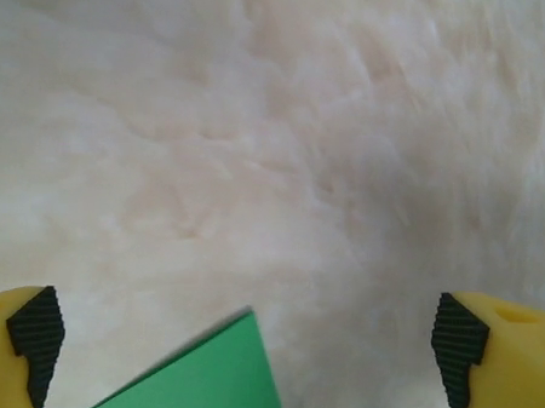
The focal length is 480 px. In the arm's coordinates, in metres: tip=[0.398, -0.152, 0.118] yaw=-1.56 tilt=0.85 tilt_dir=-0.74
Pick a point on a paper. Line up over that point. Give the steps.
Paper: at (193, 390)
Where the gripper would land: (72, 259)
Error right in the picture: about 0.053 m
Error up in the picture: about -0.058 m
Picture right, in the arm's axes = (cos(yaw), sin(yaw)) = (cos(-1.56), sin(-1.56)) = (0.011, -1.000)
Picture up, in the arm's axes = (-sin(yaw), cos(yaw)) = (1.000, 0.011)
Move = error right * picture right + error up * picture up = 0.053 * (0.011, -1.000) + (-0.058) * (1.000, 0.011) = (-0.057, -0.054) m
Target = tip + move = (0.398, -0.152) + (-0.057, -0.054) = (0.341, -0.206) m
Length of the move = sqrt((-0.057)^2 + (-0.054)^2) = 0.079 m
Already lined up (within 0.02 m)? 0.079 >= 0.02, so no
